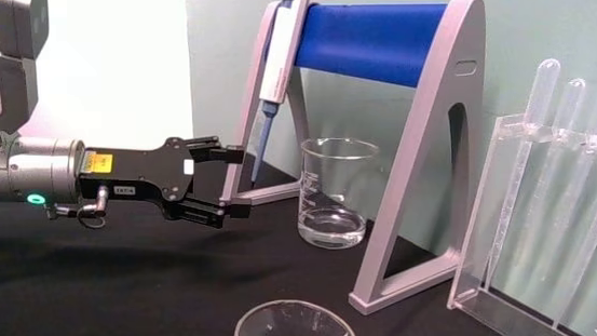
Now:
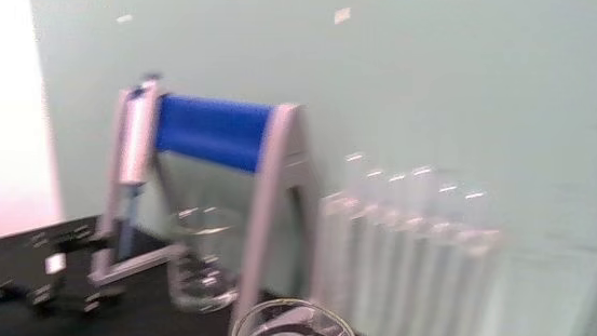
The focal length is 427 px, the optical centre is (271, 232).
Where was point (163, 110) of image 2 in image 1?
[310, 21]
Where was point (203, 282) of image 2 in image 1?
[331, 218]
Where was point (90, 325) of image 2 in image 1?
[212, 243]
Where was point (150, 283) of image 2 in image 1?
[273, 215]
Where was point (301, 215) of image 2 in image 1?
[460, 144]
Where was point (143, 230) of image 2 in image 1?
[270, 166]
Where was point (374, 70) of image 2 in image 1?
out of view
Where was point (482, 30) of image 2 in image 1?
out of view
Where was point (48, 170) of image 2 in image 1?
[185, 105]
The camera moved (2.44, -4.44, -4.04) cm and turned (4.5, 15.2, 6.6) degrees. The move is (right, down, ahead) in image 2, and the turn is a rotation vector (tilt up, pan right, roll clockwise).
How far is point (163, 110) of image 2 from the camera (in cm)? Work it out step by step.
In image 1: (310, 21)
Lens distortion: small
With the camera's turn undone = (310, 21) rotated by (-4.5, -15.2, -6.6) degrees = (174, 61)
Shift in y = 61 - 110 = -49 px
Pixels from centre = 61 - 232 = -171 px
Depth = (focal length * move down - pixels from centre * move ahead) / shift = (427 * (-4.44) - (-171) * (-4.04)) / (-49) = (-1895.88 - 690.84) / (-49) = -2586.72 / (-49) = 52.8 cm
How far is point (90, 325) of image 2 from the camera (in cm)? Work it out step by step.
In image 1: (212, 243)
Lens distortion: small
With the camera's turn undone = (212, 243) rotated by (-4.5, -15.2, -6.6) degrees = (93, 293)
Shift in y = 293 - 325 = -32 px
Pixels from centre = 293 - 232 = 61 px
Depth = (focal length * move down - pixels from centre * move ahead) / shift = (427 * (-4.44) - 61 * (-4.04)) / (-32) = (-1895.88 - (-246.44)) / (-32) = -1649.44 / (-32) = 51.5 cm
